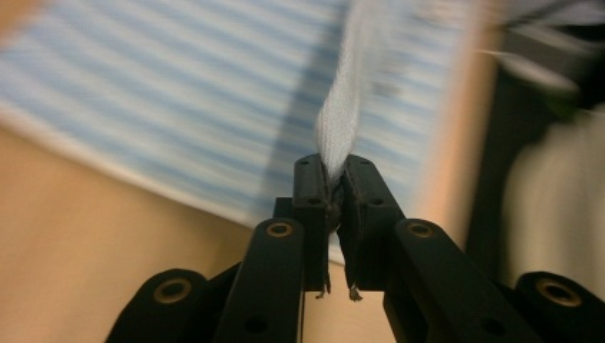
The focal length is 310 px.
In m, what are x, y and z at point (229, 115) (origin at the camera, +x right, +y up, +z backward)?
(-0.043, 0.033, -0.185)

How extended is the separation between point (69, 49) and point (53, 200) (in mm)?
99

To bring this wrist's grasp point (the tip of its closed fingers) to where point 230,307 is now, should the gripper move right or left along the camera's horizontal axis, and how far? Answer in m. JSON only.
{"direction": "left", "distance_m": 0.023}

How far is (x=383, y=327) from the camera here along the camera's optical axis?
0.525 feet

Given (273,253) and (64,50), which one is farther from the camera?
(64,50)

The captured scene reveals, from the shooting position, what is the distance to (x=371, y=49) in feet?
0.668

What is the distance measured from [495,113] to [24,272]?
11.72 inches

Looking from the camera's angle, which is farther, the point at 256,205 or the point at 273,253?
the point at 256,205

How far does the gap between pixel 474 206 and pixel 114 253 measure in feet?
0.684

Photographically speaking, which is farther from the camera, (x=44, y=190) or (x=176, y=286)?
(x=44, y=190)

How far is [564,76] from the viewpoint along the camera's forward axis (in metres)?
0.231

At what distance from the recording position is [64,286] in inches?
5.90

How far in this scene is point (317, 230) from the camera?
80mm

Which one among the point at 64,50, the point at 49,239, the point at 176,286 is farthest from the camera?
the point at 64,50

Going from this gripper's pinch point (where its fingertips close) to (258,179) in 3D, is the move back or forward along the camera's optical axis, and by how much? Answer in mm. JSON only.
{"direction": "forward", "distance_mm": 61}

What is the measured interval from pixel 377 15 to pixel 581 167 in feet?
0.547

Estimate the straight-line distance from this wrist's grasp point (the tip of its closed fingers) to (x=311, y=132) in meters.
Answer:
0.078

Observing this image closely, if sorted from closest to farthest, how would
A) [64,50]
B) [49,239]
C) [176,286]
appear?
[176,286], [49,239], [64,50]

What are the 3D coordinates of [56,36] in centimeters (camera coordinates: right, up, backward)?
(-15.7, 8.6, -19.6)

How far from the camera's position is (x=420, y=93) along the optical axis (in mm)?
200

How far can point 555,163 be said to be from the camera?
0.676ft

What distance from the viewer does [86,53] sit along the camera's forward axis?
193mm

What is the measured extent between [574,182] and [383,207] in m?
0.193

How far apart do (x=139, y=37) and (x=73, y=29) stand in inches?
1.70

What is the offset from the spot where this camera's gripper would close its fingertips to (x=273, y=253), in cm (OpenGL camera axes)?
(-1.7, -1.1, 4.7)

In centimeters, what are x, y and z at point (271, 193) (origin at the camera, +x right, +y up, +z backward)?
(-1.6, -1.3, -17.1)

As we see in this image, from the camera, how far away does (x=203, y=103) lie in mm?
186
